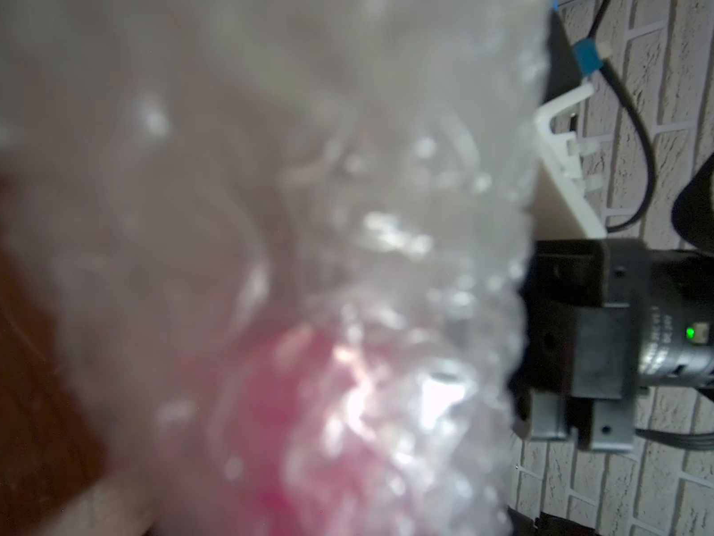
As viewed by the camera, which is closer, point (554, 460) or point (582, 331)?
point (582, 331)

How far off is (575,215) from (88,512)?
196 millimetres

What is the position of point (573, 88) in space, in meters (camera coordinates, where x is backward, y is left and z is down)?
(-0.142, -0.095, -0.074)

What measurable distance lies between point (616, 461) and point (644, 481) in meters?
0.042

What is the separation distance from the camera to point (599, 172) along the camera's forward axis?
0.573m

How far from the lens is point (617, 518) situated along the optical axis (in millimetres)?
620

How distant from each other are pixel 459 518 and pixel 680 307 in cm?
13.9

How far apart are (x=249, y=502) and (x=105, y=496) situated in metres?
0.048

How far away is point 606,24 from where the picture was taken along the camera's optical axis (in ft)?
1.846

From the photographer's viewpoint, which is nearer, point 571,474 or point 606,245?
point 606,245

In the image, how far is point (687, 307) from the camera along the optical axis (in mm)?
137

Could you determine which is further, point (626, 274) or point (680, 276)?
point (680, 276)

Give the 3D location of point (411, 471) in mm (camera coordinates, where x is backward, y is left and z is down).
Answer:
(-85, -15, 54)

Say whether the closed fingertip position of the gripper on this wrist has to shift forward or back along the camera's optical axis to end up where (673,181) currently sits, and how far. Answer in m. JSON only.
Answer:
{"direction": "forward", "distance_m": 0.426}

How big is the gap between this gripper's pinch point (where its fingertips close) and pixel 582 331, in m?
0.098

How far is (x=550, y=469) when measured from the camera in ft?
2.260

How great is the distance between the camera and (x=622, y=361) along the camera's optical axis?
0.390 feet

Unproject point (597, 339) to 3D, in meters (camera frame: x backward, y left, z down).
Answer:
(-0.118, -0.088, 0.025)

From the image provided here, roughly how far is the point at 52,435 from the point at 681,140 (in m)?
0.764

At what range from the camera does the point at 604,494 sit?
2.065 ft

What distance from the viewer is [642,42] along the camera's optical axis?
0.537 meters

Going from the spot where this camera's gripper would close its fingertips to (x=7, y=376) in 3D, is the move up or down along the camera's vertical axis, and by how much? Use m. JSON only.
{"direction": "up", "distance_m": 0.029}

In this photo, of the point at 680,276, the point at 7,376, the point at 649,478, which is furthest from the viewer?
the point at 649,478

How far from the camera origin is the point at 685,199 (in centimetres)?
15.0

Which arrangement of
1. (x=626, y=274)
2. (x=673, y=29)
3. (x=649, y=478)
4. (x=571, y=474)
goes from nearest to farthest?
(x=626, y=274)
(x=673, y=29)
(x=649, y=478)
(x=571, y=474)

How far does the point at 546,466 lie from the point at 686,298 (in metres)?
0.741

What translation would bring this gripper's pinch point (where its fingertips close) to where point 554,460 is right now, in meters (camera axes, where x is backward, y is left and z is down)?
(-0.589, -0.434, 0.340)
